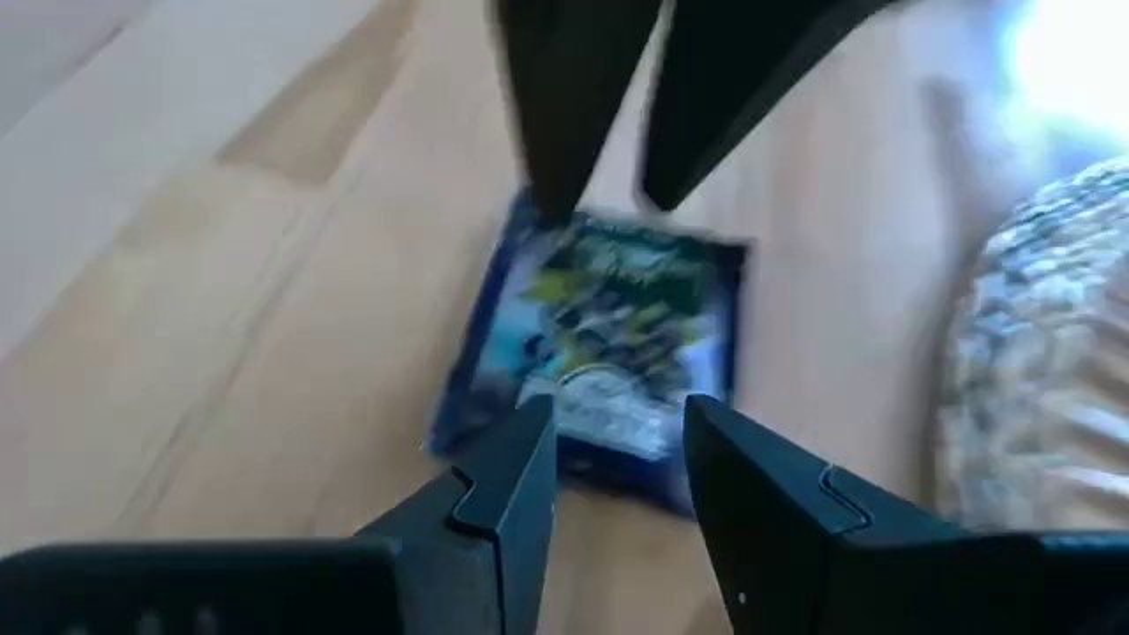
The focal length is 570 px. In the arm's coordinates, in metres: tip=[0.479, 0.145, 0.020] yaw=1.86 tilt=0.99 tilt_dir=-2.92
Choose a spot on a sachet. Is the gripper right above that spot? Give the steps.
Sachet: pixel (591, 344)
Spot straight below the gripper: (612, 457)
Gap right in the image ≈ -0.004 m
Gap up in the image ≈ 0.027 m
Image right, in the arm's axes = (cos(yaw), sin(yaw)) = (cos(1.86), sin(1.86)) = (-0.285, 0.958)
Image up, in the arm's axes = (-sin(yaw), cos(yaw)) = (-0.958, -0.285)
Move = gap right * image right + gap up * image up = -0.004 * (-0.285, 0.958) + 0.027 * (-0.958, -0.285) = (-0.025, -0.012) m
Goal = tip + move = (0.479, 0.145) + (-0.025, -0.012) = (0.454, 0.133) m
Length of the move = sqrt((-0.025)^2 + (-0.012)^2) = 0.028 m
Lined up (within 0.02 m)? 0.028 >= 0.02, so no
